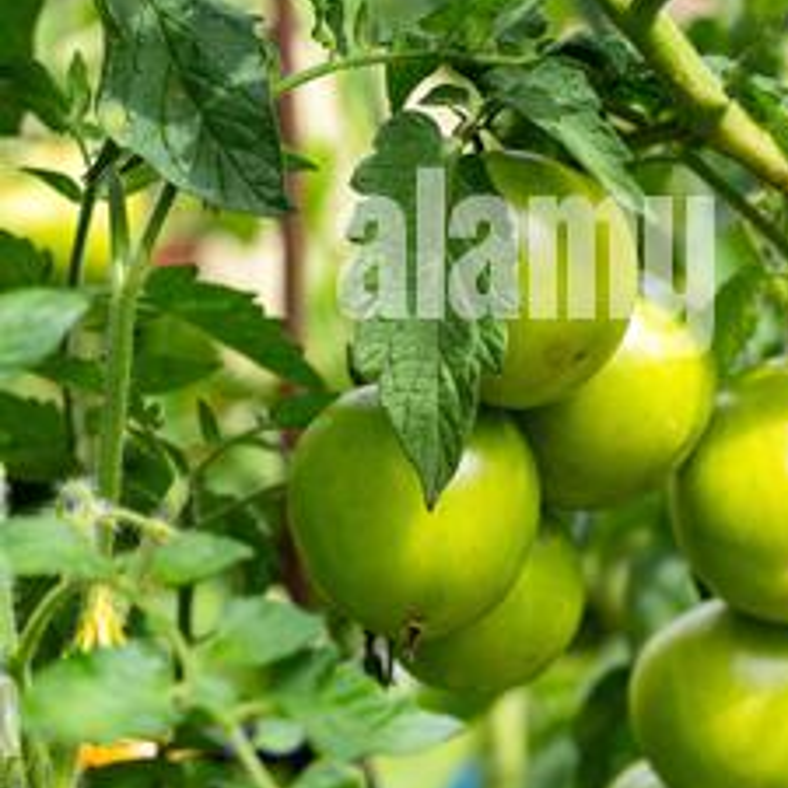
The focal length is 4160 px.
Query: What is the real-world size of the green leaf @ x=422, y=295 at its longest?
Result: 3.8 inches
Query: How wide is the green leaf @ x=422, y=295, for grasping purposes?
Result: 1.6 inches
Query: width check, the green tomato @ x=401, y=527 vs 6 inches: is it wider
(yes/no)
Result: no
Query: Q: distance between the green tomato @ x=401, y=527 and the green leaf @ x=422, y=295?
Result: 3.3 inches
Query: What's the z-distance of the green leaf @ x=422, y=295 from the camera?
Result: 40.6 inches
